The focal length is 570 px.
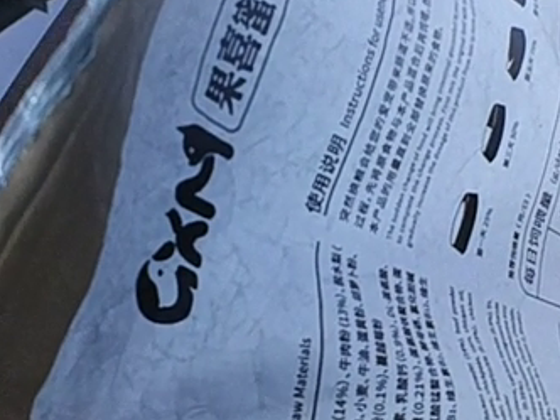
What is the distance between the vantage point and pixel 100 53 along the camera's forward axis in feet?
0.243

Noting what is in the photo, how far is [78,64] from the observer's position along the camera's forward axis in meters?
0.072

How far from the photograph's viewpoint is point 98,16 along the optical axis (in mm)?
72

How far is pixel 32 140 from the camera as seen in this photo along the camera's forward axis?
2.73 inches
